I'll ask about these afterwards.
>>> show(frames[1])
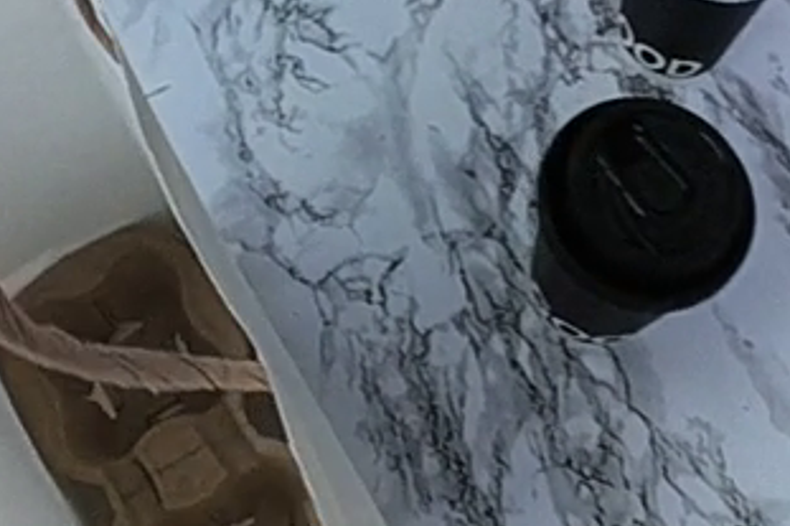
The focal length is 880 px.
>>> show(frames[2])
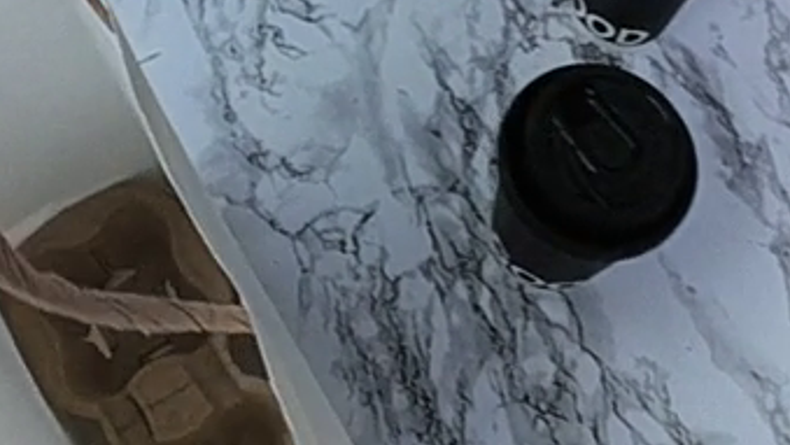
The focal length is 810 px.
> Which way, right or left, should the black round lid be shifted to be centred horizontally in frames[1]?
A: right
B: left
B
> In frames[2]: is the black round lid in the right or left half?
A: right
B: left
A
